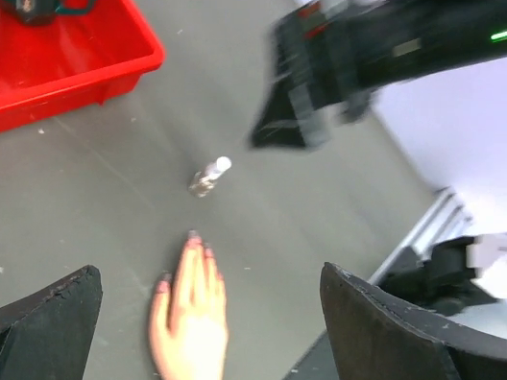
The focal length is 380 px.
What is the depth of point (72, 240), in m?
0.40
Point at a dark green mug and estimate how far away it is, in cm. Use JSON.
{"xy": [34, 8], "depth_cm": 41.9}
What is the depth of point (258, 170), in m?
0.55
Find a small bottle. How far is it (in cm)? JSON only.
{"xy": [205, 180], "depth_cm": 46.5}
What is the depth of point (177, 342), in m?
0.38
